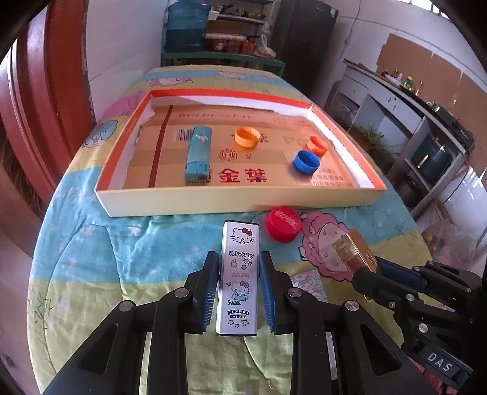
How do I get the blue cap at (306, 162) to the location of the red cap at (283, 221)? Answer in camera directions: left/right, up/down, forward/back.
Left by 48 millimetres / down by 67 millimetres / back by 68 millimetres.

Can you confirm whether the red cap at (283, 221) is wider than 10 millimetres?
Yes.

in the photo, does the Hello Kitty case at (237, 290) have to go down or up to get to the blue cap at (306, 162)?
Up.

So to get the blue cap at (306, 162) to the Hello Kitty case at (237, 290), are we moving it closer to the camera or farther from the camera?
Closer.

